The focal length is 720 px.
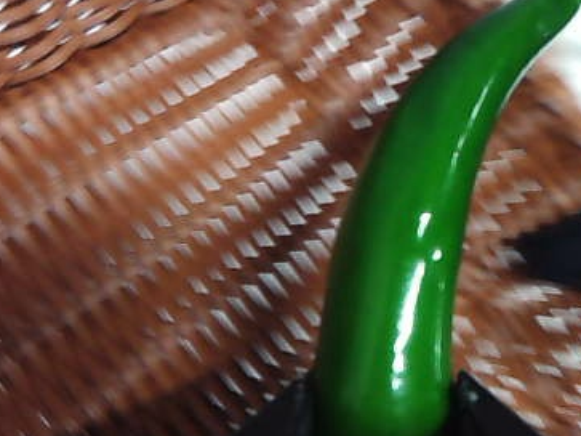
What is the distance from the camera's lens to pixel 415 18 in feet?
0.688

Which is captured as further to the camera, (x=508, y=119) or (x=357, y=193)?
(x=508, y=119)

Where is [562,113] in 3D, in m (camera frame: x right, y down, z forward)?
(0.070, -0.027, 0.182)

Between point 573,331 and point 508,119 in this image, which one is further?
point 573,331

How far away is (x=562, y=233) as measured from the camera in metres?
0.189

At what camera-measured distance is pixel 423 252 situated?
112 millimetres

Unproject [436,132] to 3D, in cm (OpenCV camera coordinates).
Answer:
(2.4, -1.4, 11.9)

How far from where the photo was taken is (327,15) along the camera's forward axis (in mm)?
226

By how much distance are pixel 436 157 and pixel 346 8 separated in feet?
0.383

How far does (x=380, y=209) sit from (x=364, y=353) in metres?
0.023

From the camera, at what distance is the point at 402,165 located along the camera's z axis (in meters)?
0.117

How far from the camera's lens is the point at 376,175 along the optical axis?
4.68 inches

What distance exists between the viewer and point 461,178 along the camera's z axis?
11.8 centimetres

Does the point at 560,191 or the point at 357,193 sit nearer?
the point at 357,193

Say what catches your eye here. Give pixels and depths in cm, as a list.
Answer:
- dark green cucumber [413, 268]: 11.0 cm

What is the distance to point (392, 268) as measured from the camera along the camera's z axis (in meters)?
0.110
